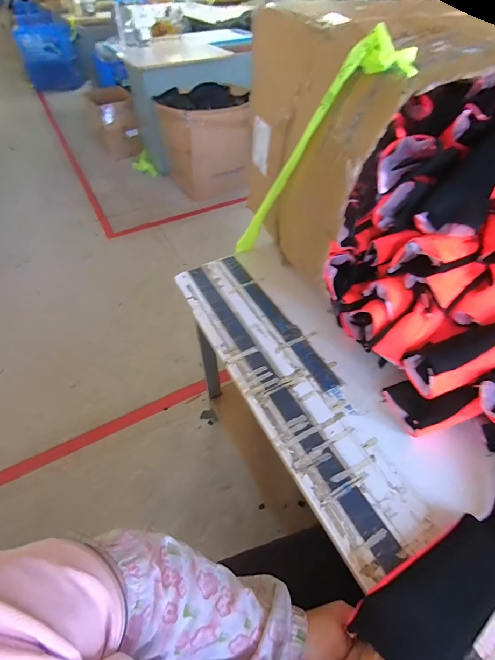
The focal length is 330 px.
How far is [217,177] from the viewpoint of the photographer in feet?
7.904

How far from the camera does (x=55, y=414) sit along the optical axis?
4.772 feet

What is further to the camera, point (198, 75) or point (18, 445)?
point (198, 75)

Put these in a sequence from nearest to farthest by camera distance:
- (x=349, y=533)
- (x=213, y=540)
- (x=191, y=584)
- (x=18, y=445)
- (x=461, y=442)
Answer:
1. (x=191, y=584)
2. (x=349, y=533)
3. (x=461, y=442)
4. (x=213, y=540)
5. (x=18, y=445)

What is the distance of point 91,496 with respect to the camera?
1196 mm

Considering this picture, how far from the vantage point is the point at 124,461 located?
1272 mm

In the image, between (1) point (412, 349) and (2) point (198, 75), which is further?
(2) point (198, 75)

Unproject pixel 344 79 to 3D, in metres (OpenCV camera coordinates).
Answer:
(0.135, -0.348, 0.463)

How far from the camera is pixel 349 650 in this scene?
14.35 inches

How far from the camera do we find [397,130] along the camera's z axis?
0.586 meters

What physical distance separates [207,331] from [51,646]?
56.0 centimetres

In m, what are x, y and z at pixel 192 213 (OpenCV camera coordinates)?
(-0.366, -0.778, 2.229)

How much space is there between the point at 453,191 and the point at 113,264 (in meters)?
2.021

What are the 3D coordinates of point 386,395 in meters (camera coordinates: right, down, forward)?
(0.251, 0.118, 0.601)

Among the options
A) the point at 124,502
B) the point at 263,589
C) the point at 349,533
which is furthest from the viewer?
the point at 124,502

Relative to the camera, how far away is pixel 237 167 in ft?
7.742

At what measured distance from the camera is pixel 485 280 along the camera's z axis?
60.9cm

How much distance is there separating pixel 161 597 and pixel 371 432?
38.5 centimetres

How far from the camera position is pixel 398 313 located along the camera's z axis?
58.8 centimetres

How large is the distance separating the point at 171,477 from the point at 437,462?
3.264 feet

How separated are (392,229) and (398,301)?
0.436 ft

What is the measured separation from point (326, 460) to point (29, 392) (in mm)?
1489

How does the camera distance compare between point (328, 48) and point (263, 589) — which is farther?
point (328, 48)
